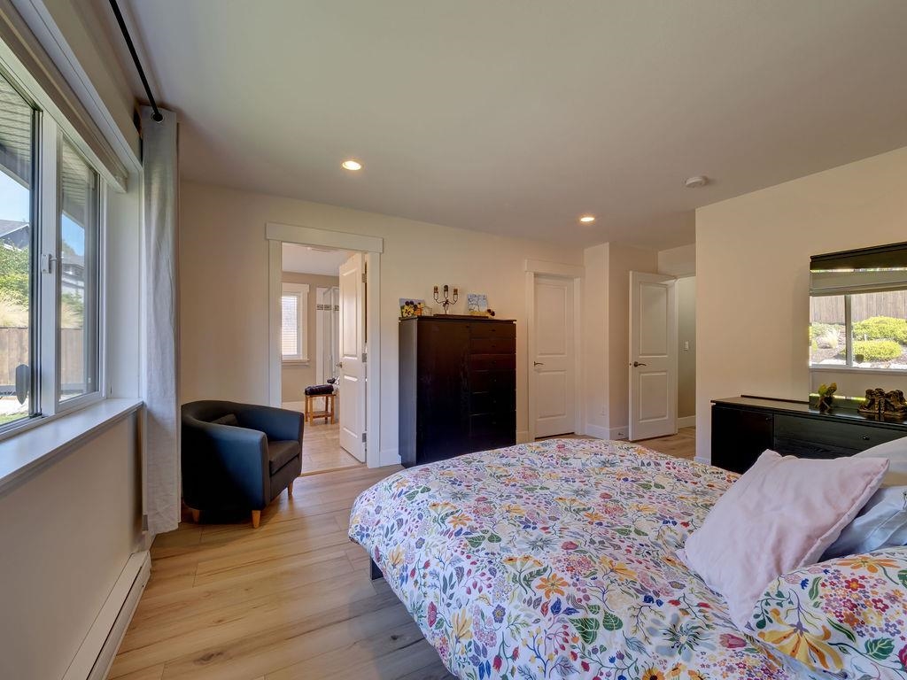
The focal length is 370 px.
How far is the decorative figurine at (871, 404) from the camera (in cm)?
237.1
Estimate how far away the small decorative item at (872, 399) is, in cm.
237.1
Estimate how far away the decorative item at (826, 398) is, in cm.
246.2
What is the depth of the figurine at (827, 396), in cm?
246.2
